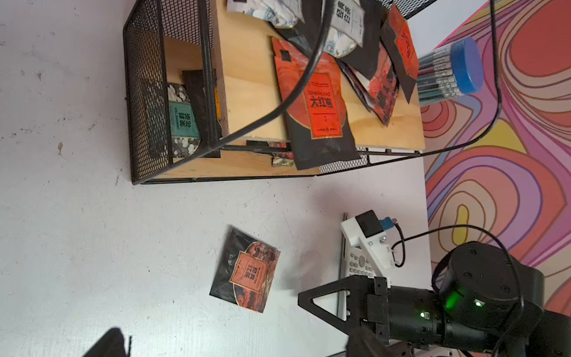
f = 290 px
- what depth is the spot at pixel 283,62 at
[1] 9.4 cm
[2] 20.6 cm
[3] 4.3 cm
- 2
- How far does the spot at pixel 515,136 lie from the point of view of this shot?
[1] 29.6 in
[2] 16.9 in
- 1
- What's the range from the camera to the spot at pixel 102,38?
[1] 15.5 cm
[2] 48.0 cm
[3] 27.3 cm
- 3
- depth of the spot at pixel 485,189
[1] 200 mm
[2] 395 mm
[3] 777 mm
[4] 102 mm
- 3
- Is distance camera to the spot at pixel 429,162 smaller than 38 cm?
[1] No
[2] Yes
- 1
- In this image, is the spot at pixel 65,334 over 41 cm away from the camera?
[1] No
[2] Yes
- 1
